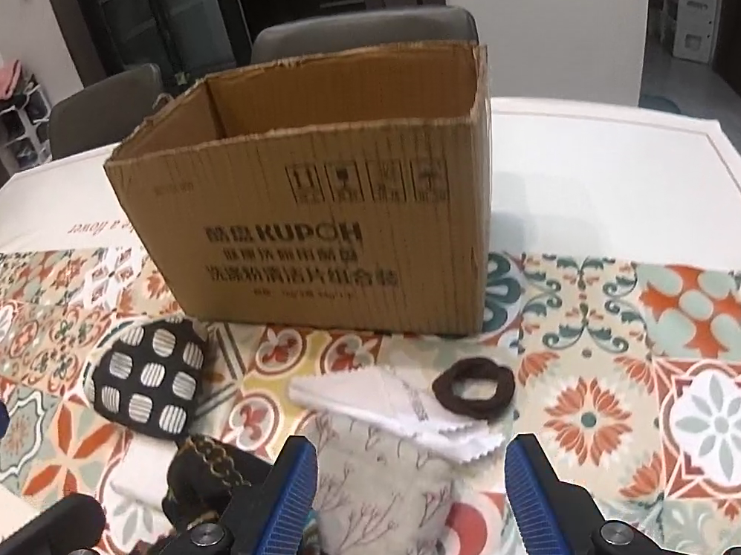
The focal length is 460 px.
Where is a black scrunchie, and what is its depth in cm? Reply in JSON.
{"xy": [479, 368], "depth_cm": 27.5}
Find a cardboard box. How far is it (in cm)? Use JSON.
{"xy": [318, 190], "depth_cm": 22.2}
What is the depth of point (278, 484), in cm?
9.6
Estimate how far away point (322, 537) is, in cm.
21.9
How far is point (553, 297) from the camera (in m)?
0.315
